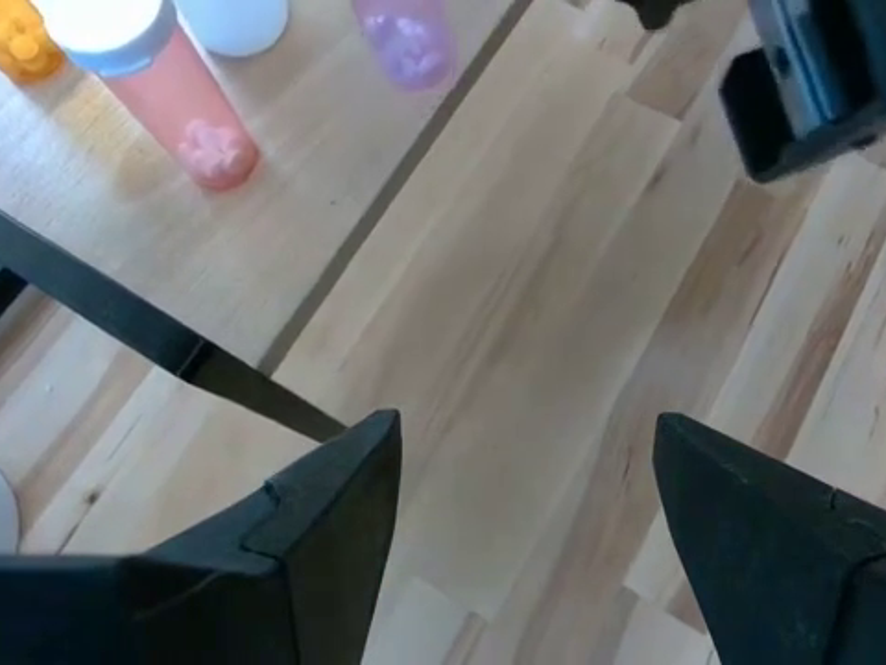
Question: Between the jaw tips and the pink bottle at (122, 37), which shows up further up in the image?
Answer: the pink bottle at (122, 37)

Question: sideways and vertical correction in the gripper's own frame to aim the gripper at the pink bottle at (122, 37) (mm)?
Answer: left 89 millimetres, up 73 millimetres

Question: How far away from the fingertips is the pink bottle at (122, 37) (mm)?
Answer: 124 millimetres

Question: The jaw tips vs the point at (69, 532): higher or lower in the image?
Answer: higher

